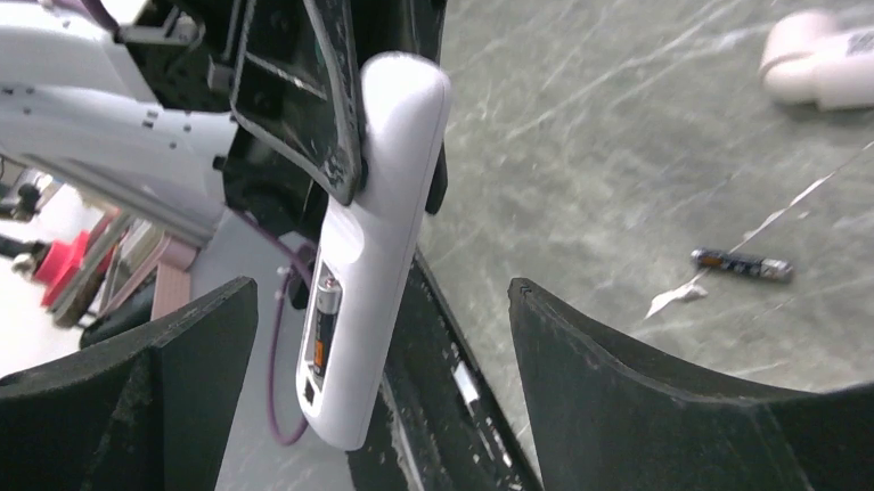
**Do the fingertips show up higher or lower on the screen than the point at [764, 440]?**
Higher

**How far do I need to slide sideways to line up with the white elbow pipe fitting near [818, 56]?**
21.3 centimetres right

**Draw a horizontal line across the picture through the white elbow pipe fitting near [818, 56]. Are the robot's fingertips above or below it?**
Below

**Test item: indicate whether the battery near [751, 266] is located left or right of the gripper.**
Right

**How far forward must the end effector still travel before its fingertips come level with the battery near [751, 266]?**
6.1 centimetres

